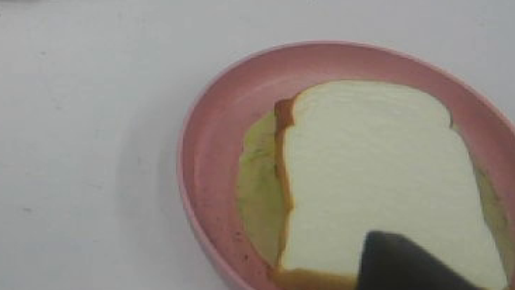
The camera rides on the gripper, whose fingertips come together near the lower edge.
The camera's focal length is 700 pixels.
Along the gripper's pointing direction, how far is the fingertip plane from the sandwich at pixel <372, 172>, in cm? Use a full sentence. Measured along the approach axis, the fingertips are short of the sandwich at pixel <372, 172> by 23.7cm.
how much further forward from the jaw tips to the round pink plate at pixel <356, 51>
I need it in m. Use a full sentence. Moving straight along its axis, the tool tip reaches the level of the round pink plate at pixel <356, 51> after 0.348m.
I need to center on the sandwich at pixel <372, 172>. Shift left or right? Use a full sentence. Measured against the claw, the sandwich at pixel <372, 172> lies right.
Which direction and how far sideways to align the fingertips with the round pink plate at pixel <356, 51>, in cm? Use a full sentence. Laterally, the round pink plate at pixel <356, 51> lies away from the gripper tips by 13.9cm to the right.
